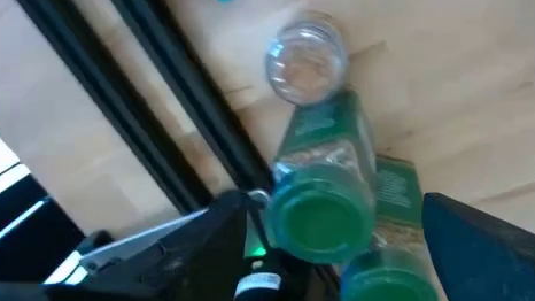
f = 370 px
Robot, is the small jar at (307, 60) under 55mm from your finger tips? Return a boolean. False
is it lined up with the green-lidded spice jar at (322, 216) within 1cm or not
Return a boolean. False
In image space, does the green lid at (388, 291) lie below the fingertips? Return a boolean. True.
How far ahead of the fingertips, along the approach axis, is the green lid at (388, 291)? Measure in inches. Roughly 1.4in.
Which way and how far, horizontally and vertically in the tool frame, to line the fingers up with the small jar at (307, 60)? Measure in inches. Left: 0.2in / up: 1.3in.
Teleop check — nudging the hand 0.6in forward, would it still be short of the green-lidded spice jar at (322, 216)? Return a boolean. True
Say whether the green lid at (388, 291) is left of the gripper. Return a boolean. False
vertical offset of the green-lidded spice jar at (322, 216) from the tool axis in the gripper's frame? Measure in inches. Down: 0.9in.
